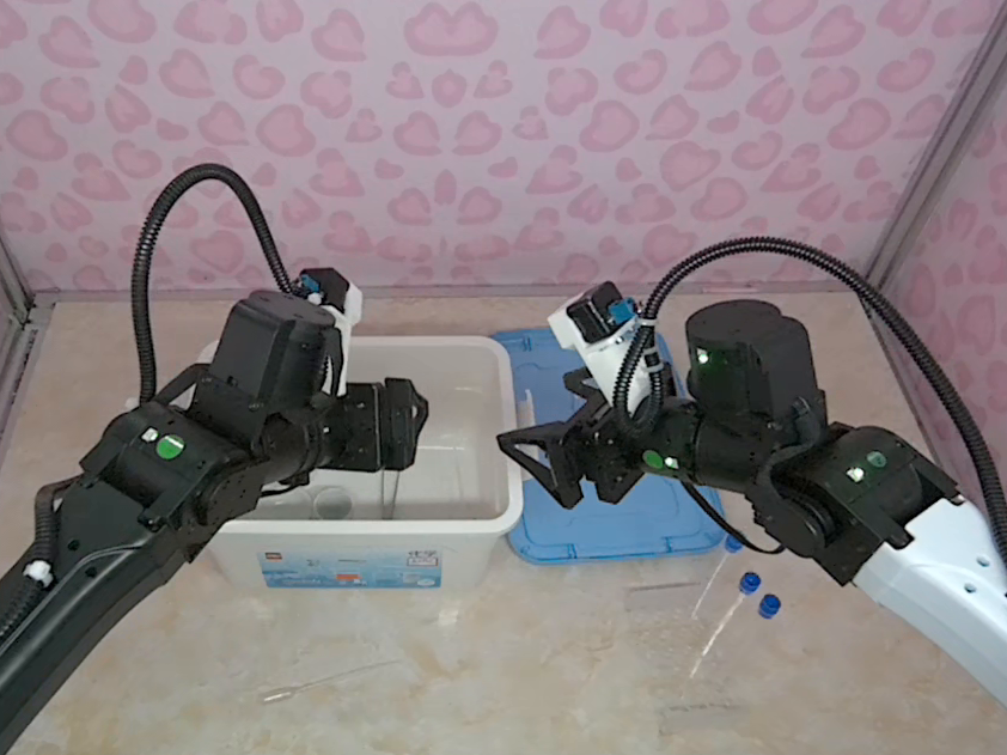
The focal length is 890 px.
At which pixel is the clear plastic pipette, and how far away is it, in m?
(275, 695), 0.880 m
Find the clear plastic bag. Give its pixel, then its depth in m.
(683, 707), 0.843 m
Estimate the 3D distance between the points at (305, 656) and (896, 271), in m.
0.926
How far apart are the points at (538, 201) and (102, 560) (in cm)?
82.9
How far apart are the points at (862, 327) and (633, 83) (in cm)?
48.6
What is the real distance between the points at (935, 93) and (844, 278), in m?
0.651
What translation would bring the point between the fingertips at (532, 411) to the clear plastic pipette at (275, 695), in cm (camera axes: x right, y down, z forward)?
-22.9, 28.7, 15.8
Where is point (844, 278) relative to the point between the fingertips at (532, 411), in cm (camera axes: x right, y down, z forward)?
17.0, -9.0, -16.3
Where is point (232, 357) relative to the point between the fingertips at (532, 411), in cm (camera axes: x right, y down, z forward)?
-20.8, -4.1, -18.4
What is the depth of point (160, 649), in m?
0.916
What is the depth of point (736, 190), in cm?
115.1
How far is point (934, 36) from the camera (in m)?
0.986
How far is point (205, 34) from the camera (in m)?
0.983
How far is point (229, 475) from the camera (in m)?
0.502
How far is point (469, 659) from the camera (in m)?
0.906
